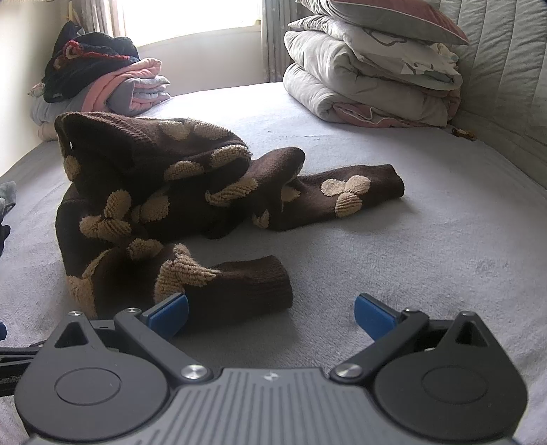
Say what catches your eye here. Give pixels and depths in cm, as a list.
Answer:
- bed (433, 239): 29.0 cm

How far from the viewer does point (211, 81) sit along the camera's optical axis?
216.2cm

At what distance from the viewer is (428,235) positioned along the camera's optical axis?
0.978 ft

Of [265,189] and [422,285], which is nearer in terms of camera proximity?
[422,285]

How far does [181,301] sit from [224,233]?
0.650 feet

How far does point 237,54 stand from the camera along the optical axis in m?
2.039

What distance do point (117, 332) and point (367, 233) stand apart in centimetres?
29.1

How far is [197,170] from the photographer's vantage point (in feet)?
0.978

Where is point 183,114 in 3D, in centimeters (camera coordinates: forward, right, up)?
(90.6, -34.3, 41.8)

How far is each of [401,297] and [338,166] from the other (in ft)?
0.948

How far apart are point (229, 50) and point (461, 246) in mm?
2457

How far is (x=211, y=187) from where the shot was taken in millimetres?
305

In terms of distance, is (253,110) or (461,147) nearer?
(461,147)

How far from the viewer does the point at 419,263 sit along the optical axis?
0.859 feet

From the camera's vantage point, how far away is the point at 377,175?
35.8 cm

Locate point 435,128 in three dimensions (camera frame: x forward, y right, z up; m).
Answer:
(0.672, 0.511, 0.300)

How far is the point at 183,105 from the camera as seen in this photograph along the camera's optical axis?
1075 mm

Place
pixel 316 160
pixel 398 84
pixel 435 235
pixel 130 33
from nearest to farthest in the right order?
pixel 435 235 → pixel 316 160 → pixel 398 84 → pixel 130 33
